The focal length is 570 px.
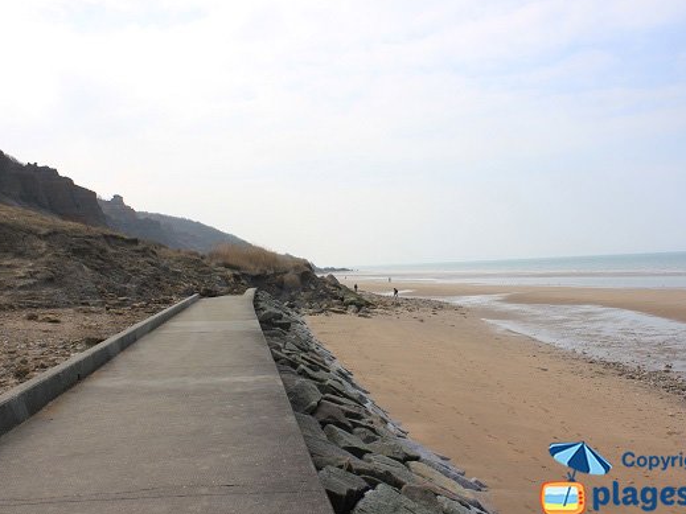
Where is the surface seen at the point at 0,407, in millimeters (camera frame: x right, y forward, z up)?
(-2247, 3707, -990)

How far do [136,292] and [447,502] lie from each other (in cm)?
1269

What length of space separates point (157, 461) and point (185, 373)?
240cm

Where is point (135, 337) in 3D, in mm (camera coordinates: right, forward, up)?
(-2820, 7701, -1097)

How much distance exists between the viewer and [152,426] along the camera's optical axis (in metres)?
3.76

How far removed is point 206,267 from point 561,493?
16.6 m

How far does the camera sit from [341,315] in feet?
62.6

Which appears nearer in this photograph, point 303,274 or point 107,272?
point 107,272

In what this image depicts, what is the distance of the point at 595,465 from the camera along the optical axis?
5775mm

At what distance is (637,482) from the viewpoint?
5641 mm

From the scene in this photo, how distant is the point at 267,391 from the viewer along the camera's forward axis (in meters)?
4.55

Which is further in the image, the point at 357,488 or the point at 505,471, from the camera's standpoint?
the point at 505,471

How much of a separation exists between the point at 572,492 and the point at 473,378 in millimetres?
4703

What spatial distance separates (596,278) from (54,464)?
54.7m

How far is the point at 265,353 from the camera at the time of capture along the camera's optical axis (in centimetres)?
629

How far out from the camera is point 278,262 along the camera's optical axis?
928 inches

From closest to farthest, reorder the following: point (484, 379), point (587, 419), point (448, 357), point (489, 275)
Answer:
point (587, 419)
point (484, 379)
point (448, 357)
point (489, 275)

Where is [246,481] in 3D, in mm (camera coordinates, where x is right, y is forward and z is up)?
(-475, 2800, -1106)

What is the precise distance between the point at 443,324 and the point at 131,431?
52.8 feet

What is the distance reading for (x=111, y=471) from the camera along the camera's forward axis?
2.99 m

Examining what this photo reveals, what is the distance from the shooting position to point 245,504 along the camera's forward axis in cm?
256

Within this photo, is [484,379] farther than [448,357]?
No

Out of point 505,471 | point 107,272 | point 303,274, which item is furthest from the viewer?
point 303,274
